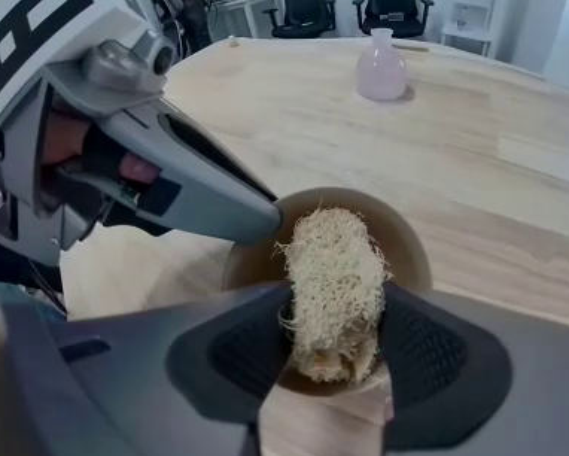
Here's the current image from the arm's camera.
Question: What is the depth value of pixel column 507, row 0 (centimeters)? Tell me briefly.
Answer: Pixel column 507, row 0 has a depth from the camera of 52.6 cm.

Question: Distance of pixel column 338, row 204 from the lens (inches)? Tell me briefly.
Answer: Pixel column 338, row 204 sits 4.9 in from the camera.

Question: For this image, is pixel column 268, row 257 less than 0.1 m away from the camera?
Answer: no

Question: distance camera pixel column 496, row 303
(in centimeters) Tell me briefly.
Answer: From the lens, pixel column 496, row 303 is about 12.0 cm away.

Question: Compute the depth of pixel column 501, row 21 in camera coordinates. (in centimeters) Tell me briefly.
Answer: Pixel column 501, row 21 appears at a camera distance of 67.3 cm.

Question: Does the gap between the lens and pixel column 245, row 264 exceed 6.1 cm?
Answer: yes

